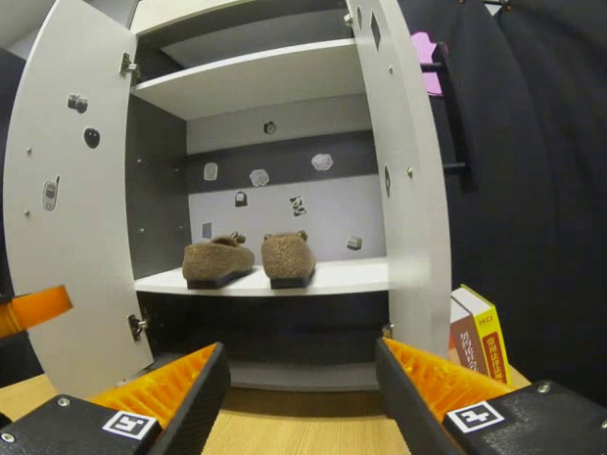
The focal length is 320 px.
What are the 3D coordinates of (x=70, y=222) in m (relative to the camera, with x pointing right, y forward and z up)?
(-0.364, 0.393, -0.002)

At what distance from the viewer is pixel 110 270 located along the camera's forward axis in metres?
0.484

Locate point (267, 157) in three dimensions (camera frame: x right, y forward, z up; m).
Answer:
(-0.093, 0.788, 0.207)

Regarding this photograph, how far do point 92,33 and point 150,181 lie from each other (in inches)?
15.31

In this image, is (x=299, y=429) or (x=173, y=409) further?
(x=299, y=429)

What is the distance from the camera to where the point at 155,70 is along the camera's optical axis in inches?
23.11

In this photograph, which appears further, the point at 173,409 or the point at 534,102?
the point at 534,102

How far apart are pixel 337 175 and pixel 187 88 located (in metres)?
0.429

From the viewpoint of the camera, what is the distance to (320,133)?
30.04 inches

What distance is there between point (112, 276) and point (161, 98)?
0.444 meters

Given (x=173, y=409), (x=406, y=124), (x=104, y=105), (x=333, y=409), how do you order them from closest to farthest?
(x=173, y=409) < (x=406, y=124) < (x=104, y=105) < (x=333, y=409)

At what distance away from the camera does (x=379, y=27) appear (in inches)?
8.98

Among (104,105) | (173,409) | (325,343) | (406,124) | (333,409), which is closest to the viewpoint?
(173,409)

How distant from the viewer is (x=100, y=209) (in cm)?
46.5

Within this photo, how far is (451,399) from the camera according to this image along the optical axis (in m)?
0.090

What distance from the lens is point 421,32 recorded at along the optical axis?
76.2 centimetres

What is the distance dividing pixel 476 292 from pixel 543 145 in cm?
53.2

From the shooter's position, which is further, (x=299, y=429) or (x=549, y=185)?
(x=549, y=185)

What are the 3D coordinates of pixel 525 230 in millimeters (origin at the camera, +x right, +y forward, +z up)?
(629, 728, -27)

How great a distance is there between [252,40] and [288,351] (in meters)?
0.828

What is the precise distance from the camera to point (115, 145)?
0.493 m

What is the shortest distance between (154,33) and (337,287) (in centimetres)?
69.6

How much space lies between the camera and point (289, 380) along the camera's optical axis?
1.726ft
